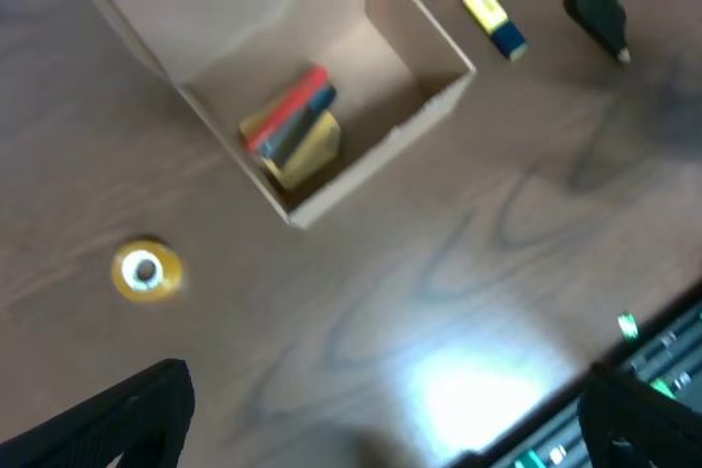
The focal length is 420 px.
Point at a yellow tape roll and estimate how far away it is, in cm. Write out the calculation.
Pixel: (147, 267)
Endpoints: (147, 241), (147, 300)
Size in pixels = 300 - 241 = 59 px
Real size ≈ 5.6 cm
Distance = focal length × real size / size in pixels = 420 × 5.6 / 59 = 39.9 cm
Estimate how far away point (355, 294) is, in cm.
41.7
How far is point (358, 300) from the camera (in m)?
0.417
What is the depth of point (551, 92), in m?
0.439
